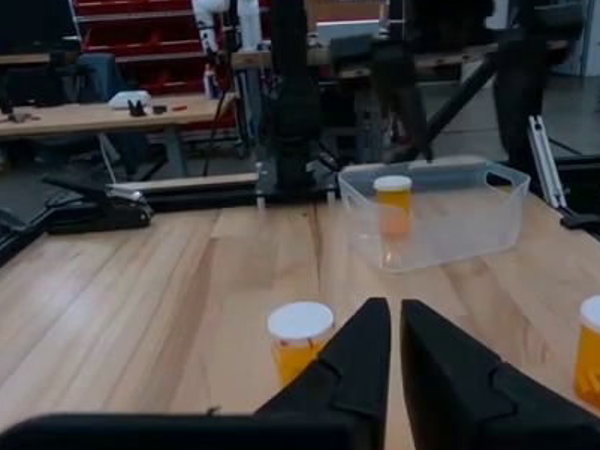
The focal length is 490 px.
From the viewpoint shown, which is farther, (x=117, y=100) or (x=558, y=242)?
(x=117, y=100)

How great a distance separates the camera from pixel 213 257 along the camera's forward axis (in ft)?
1.961

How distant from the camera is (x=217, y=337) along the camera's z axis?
1.431ft

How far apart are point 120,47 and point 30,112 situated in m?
1.360

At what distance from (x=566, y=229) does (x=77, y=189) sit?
662 millimetres

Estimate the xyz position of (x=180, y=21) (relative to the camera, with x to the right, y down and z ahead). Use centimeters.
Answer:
(-96.8, -167.1, 417.3)

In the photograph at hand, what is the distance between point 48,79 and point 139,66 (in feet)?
2.298

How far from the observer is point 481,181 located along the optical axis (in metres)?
0.649

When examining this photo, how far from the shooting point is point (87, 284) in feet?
1.849

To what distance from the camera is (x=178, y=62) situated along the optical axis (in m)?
3.831

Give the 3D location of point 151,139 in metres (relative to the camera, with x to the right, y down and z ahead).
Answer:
(-1.095, -0.636, 3.811)

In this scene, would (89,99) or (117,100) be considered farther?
(89,99)

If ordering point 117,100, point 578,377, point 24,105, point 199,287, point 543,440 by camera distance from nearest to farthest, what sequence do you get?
1. point 543,440
2. point 578,377
3. point 199,287
4. point 117,100
5. point 24,105

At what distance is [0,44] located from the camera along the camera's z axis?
4171 mm

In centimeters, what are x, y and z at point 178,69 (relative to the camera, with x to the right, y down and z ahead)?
(-91.2, -118.8, 387.8)

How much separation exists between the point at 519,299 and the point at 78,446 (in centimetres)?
46.0

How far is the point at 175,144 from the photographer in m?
2.531

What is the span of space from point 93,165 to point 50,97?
22.73 inches

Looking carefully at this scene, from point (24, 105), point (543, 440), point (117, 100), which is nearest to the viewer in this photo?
point (543, 440)

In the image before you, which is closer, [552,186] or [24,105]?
[552,186]

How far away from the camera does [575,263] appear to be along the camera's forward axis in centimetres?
48.8

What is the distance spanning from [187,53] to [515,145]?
11.485 ft

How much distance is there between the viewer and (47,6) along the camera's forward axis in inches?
168.50
